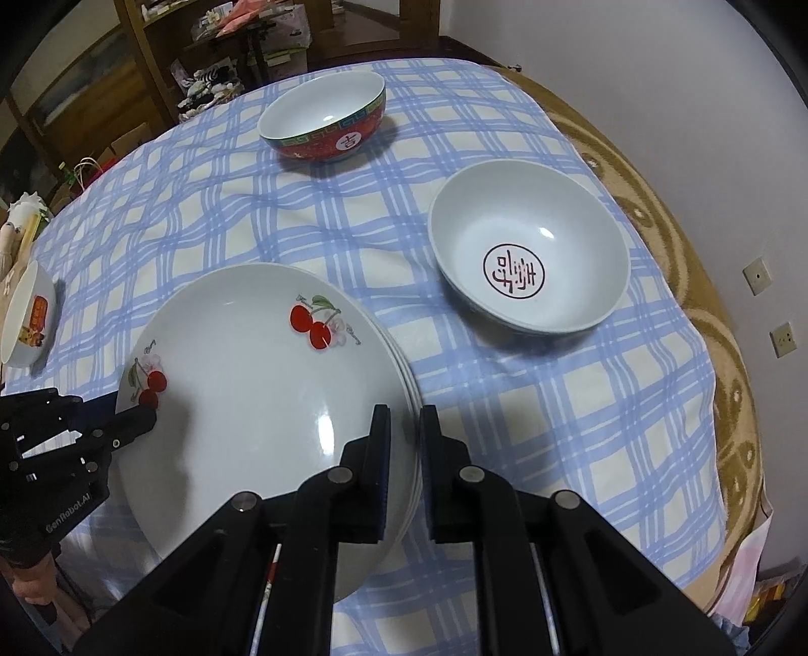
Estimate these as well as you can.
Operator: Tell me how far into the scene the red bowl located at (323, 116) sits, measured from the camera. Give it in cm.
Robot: About 22.9 cm.
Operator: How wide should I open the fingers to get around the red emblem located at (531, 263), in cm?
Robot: Close to 4.1 cm.
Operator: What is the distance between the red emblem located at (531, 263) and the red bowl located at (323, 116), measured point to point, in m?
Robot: It comes to 0.224 m.
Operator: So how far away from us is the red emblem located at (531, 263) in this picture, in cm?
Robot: Its depth is about 18.5 cm.
